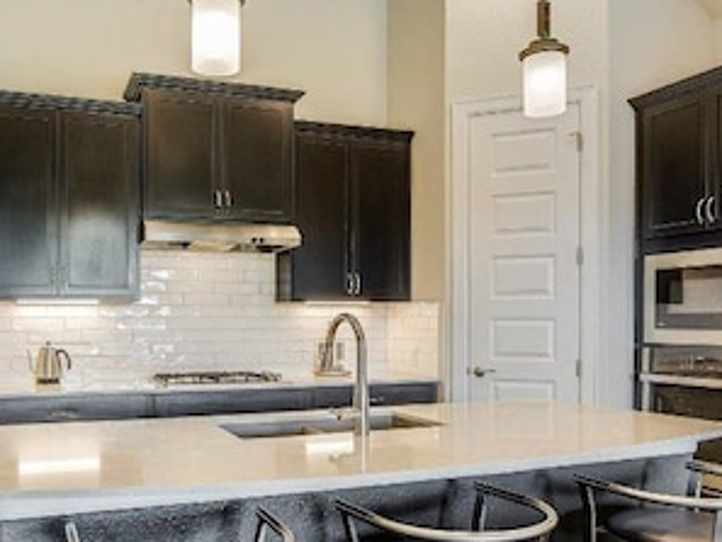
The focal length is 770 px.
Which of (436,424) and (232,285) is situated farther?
(232,285)

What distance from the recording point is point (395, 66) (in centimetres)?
535

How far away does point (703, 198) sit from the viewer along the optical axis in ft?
13.7

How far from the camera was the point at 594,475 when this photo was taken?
2520 millimetres

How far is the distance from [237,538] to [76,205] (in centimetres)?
266

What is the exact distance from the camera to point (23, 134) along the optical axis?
3.94 metres

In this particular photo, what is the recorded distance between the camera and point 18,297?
12.8 feet

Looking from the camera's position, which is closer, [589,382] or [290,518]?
[290,518]

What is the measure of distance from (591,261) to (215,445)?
9.36ft

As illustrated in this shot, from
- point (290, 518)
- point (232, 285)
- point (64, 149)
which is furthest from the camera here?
point (232, 285)

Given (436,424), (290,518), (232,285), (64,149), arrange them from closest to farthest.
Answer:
(290,518) → (436,424) → (64,149) → (232,285)

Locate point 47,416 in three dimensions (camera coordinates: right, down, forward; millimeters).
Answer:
(-1596, 741, 3703)

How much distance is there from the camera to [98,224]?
413 cm

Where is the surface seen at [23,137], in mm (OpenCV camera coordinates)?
(-1787, -701, 3942)

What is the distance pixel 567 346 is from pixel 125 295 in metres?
2.48

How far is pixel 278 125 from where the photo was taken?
179 inches

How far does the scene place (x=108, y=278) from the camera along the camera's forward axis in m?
4.13

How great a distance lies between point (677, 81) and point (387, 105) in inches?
70.0

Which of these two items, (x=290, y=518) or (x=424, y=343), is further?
(x=424, y=343)

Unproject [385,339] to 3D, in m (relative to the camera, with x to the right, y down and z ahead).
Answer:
(0.15, 0.47, 5.20)

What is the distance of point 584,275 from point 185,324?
2.32 meters

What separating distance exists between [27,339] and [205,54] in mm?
2610

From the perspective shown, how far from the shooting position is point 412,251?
5.04 metres
